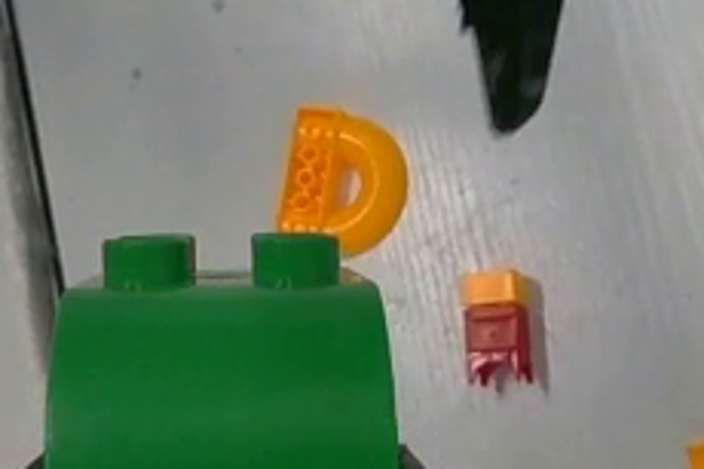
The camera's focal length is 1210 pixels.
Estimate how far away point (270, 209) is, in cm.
40.7
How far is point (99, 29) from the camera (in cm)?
44.6
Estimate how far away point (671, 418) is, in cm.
34.5
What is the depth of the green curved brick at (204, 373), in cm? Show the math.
Physical size ≈ 3.2 cm
Edges: (51, 376), (390, 370)
Apparent size = √((390 − 51)² + (376 − 370)²) = 339 px
Distance from the camera = focal length × physical size / apparent size = 1210 × 3.2 / 339 = 11.4 cm
